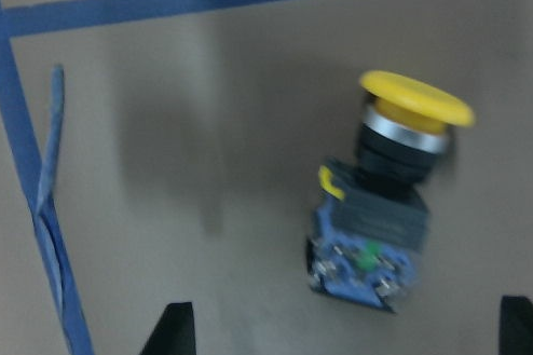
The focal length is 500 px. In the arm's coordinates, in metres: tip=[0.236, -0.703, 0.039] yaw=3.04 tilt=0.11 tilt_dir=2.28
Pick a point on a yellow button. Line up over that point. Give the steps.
Yellow button: pixel (412, 103)
Where the gripper would land: (335, 286)
Gap right in the picture ~ 0.025 m
Gap up in the picture ~ 0.065 m
Picture right, in the arm's axes = (cos(yaw), sin(yaw)) = (cos(3.04), sin(3.04)) = (-0.995, 0.101)
Picture up, in the arm's axes = (-sin(yaw), cos(yaw)) = (-0.101, -0.995)
Move = gap right * picture right + gap up * picture up = 0.025 * (-0.995, 0.101) + 0.065 * (-0.101, -0.995) = (-0.031, -0.062) m
Goal = tip + move = (0.236, -0.703) + (-0.031, -0.062) = (0.205, -0.765) m
Length of the move = sqrt((-0.031)**2 + (-0.062)**2) = 0.069 m
Already lined up (within 0.02 m)? 0.069 >= 0.02, so no
